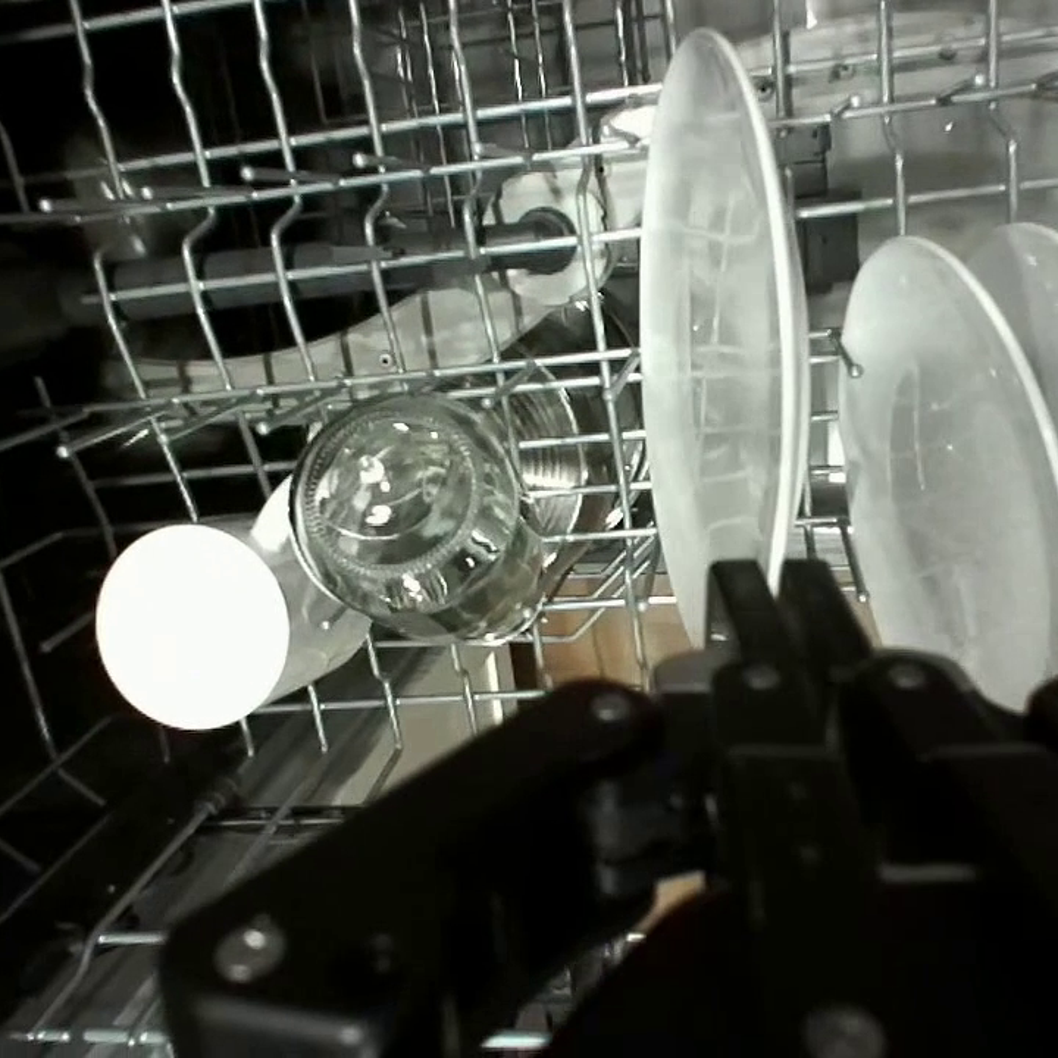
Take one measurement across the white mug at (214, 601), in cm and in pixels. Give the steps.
True size ≈ 7.8 cm
Opposite edges: (175, 525), (267, 702)
Apparent size = √((267 − 175)² + (702 − 525)²) = 199 px
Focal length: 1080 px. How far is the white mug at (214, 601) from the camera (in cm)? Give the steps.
Distance from the camera = focal length × true size / apparent size = 1080 × 7.8 / 199 = 42.3 cm
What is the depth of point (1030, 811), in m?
0.10
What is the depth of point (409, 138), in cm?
56.7
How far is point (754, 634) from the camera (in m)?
0.14
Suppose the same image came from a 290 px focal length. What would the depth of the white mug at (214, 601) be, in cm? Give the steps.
Distance from the camera = focal length × true size / apparent size = 290 × 7.8 / 199 = 11.4 cm
